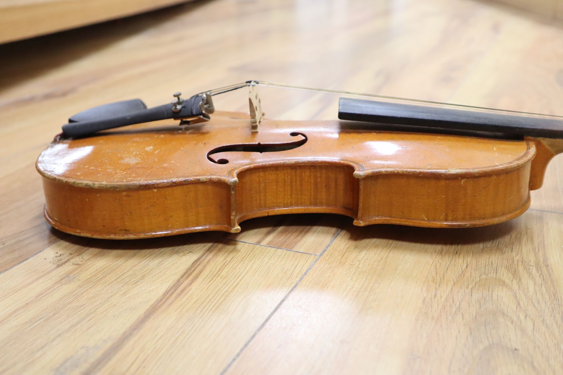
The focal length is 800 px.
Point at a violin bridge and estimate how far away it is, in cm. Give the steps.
Location: (254, 108)
Opposite edges: (253, 84), (255, 132)
Span in pixels = sqrt((255 - 253)^2 + (132 - 84)^2) = 48 px
True span ≈ 3.5 cm
Depth = focal length * true span / span in pixels = 800 * 3.5 / 48 = 58.3 cm
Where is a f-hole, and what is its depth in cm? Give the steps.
Location: (257, 147)
Opposite edges: (207, 155), (306, 139)
Span in pixels = sqrt((306 - 207)^2 + (155 - 139)^2) = 100 px
True span ≈ 7.1 cm
Depth = focal length * true span / span in pixels = 800 * 7.1 / 100 = 56.8 cm
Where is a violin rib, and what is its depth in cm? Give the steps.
Location: (281, 179)
Opposite edges: (44, 179), (541, 172)
Span in pixels = sqrt((541 - 44)^2 + (179 - 172)^2) = 497 px
True span ≈ 33.2 cm
Depth = focal length * true span / span in pixels = 800 * 33.2 / 497 = 53.4 cm
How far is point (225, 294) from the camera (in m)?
0.500
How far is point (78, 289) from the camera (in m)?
0.505
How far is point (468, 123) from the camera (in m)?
0.554
